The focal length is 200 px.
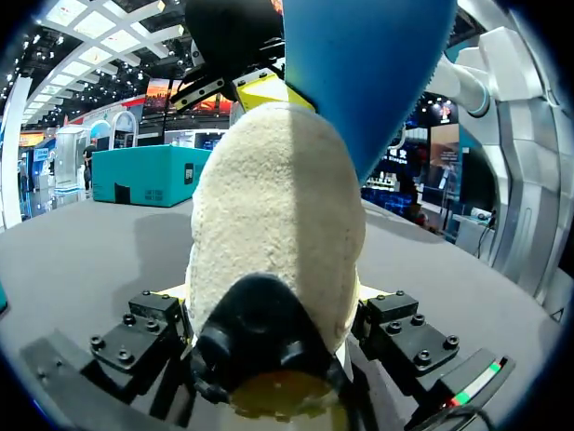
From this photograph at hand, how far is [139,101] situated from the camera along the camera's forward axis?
146.19 inches

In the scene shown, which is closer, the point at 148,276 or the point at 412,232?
the point at 148,276

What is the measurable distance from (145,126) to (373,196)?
565.7cm

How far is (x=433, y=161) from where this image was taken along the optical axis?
311.9cm

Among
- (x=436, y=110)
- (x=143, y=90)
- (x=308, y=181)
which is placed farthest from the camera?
(x=143, y=90)

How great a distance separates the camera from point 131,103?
12.083 ft

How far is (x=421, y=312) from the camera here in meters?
0.128

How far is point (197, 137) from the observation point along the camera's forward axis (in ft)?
13.825

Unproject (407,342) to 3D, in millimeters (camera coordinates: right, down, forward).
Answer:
(39, 40, 44)

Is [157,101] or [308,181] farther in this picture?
[157,101]

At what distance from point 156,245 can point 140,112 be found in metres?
6.072

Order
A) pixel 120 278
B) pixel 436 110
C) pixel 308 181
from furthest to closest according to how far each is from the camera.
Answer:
pixel 436 110 → pixel 120 278 → pixel 308 181

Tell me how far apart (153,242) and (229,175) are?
0.229 meters

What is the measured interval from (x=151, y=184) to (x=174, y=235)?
8.38 inches

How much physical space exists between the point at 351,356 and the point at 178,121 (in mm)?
5409

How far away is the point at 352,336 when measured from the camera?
0.109 m

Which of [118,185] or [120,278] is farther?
[118,185]

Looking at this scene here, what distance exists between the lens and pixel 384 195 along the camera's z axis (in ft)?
7.984

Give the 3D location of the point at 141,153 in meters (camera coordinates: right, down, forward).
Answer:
(-0.329, -0.141, 0.342)

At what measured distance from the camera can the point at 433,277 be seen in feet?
0.604

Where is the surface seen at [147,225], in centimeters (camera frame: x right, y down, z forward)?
(-23.1, 1.8, 26.7)

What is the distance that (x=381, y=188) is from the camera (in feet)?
8.551

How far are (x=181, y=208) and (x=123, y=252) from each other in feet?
0.773
